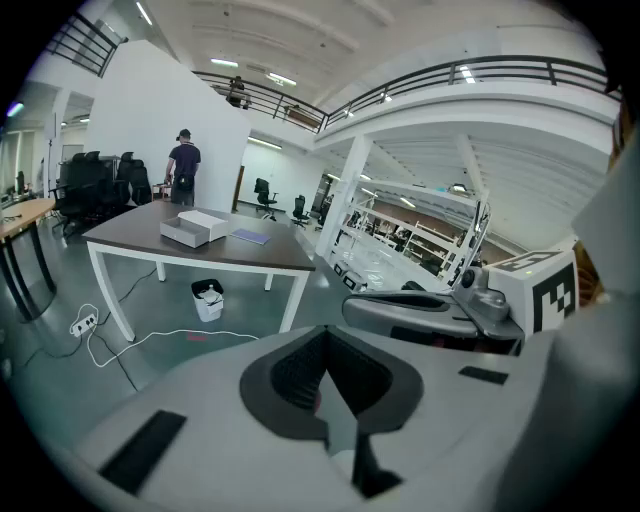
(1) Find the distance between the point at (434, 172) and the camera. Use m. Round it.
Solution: 2.97 metres.
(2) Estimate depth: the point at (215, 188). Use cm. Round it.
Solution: 248 centimetres.
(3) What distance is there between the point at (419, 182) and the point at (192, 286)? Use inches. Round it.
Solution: 227 inches.
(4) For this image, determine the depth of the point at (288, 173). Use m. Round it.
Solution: 5.32 metres.
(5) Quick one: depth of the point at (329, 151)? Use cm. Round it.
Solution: 434 centimetres.
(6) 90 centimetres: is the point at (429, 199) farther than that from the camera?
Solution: Yes.
